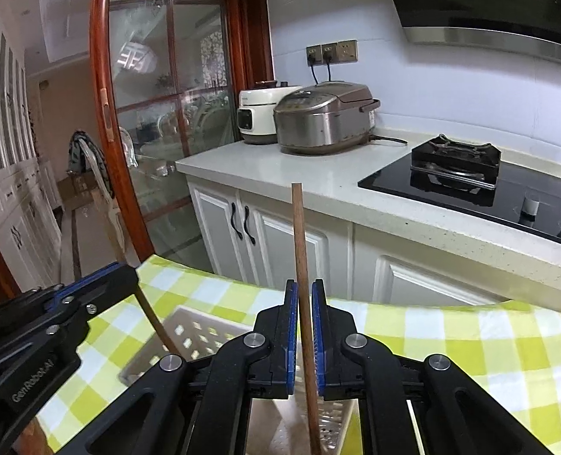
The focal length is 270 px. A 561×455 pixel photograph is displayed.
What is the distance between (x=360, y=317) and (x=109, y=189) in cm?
225.9

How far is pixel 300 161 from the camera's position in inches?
28.88

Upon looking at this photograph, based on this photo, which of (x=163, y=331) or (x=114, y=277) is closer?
(x=114, y=277)

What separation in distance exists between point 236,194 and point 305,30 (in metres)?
0.835

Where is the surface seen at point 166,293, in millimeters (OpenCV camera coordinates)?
(-207, 119, 440)

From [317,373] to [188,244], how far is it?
1362mm

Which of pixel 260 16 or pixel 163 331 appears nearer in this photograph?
pixel 163 331

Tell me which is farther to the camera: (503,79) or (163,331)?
(503,79)

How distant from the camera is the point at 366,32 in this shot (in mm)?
779

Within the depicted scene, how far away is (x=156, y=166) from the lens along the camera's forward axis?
1.090 m

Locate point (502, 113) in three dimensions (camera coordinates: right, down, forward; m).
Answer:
(0.697, -0.366, 0.570)

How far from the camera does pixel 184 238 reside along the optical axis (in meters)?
1.312

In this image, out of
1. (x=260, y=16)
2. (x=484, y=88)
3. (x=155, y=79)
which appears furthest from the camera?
(x=260, y=16)

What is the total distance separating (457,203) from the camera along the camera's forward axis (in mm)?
400

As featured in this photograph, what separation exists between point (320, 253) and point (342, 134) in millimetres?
373

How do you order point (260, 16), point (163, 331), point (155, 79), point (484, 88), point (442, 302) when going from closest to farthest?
point (163, 331) < point (442, 302) < point (484, 88) < point (155, 79) < point (260, 16)

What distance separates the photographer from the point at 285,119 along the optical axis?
760 millimetres

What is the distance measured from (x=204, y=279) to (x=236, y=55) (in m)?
1.169

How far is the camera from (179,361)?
0.223 feet

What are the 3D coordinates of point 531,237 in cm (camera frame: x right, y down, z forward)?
(38.6, 1.7, 27.5)

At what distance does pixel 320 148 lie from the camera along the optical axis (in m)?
0.754

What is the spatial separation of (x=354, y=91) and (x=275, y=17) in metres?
0.740

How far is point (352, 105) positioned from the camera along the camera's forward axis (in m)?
0.715
